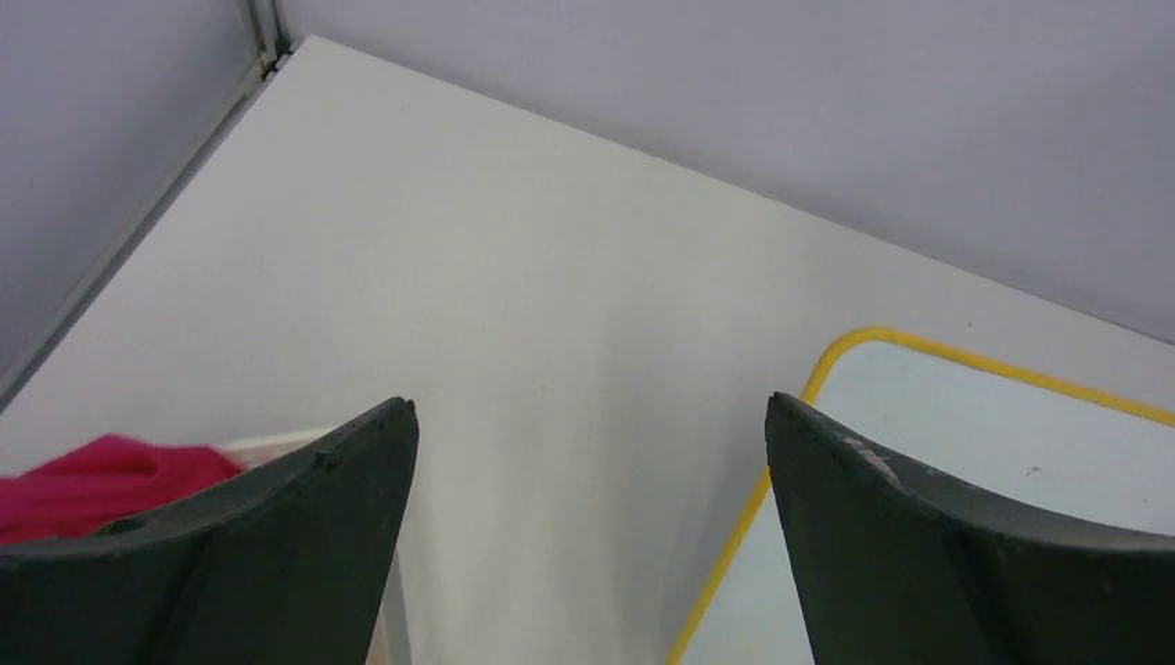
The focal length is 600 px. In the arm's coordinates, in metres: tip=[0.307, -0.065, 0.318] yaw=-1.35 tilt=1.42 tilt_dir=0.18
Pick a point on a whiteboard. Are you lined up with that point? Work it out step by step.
Whiteboard: at (1055, 444)
Spot straight below the gripper: (478, 587)
Gap right in the image ≈ 0.261 m
Gap up in the image ≈ 0.042 m
Image right, in the arm's axes = (cos(yaw), sin(yaw)) = (cos(-1.35), sin(-1.35)) = (0.219, -0.976)
Image up, in the arm's axes = (-sin(yaw), cos(yaw)) = (0.976, 0.219)
Move = gap right × image right + gap up × image up = 0.261 × (0.219, -0.976) + 0.042 × (0.976, 0.219) = (0.098, -0.246) m
New position = tip + move = (0.307, -0.065) + (0.098, -0.246) = (0.405, -0.311) m
Distance to move = √(0.098² + (-0.246)²) = 0.265 m
Lined up (within 0.02 m)? 0.265 ≥ 0.02, so no
